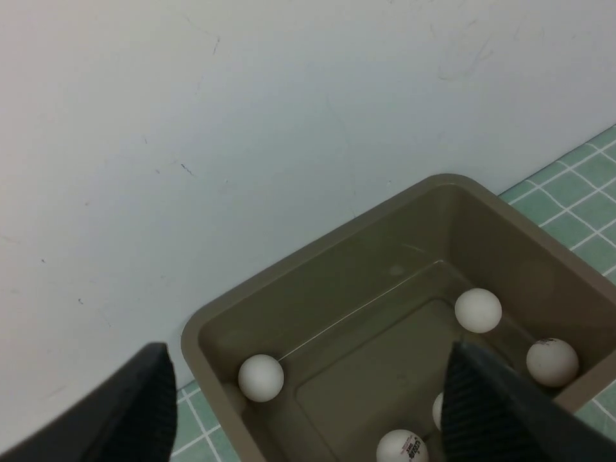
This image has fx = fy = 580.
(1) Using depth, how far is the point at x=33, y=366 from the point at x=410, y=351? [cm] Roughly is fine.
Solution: around 32 cm
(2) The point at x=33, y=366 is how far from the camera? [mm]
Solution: around 444 mm
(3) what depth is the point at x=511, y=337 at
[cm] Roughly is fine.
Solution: around 54 cm
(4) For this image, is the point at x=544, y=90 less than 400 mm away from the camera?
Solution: no
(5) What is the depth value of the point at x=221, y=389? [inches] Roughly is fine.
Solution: around 17 in
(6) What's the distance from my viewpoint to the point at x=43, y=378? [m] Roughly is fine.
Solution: around 0.46 m
